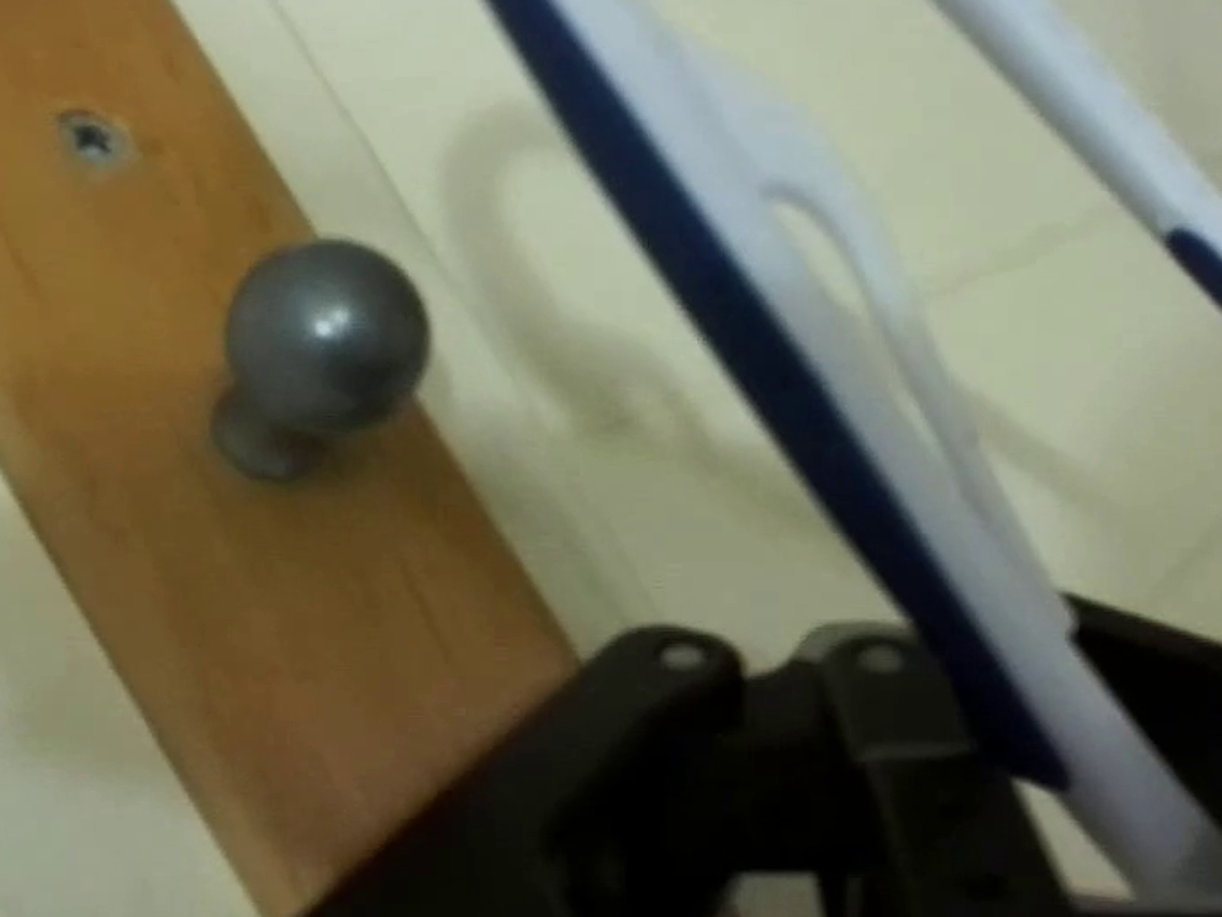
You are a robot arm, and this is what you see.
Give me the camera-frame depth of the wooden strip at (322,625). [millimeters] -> 143 mm from the camera.
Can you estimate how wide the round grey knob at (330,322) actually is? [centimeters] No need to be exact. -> I'd say 2 cm.
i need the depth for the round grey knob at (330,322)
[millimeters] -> It's 127 mm away.
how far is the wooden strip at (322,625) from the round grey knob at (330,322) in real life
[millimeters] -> Straight line: 36 mm.
